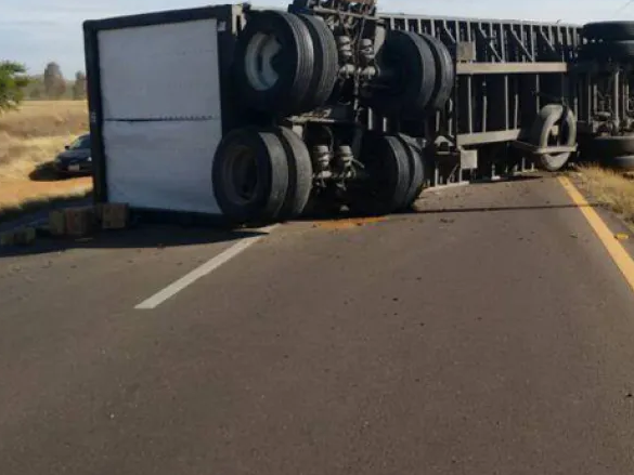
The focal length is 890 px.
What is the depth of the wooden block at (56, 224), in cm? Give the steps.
Edge pixels: (56, 210), (56, 236)
Real size ≈ 34.7 cm
Size in pixels = 236 − 210 = 26 px
Distance from the camera = focal length × real size / size in pixels = 890 × 34.7 / 26 = 1187.8 cm
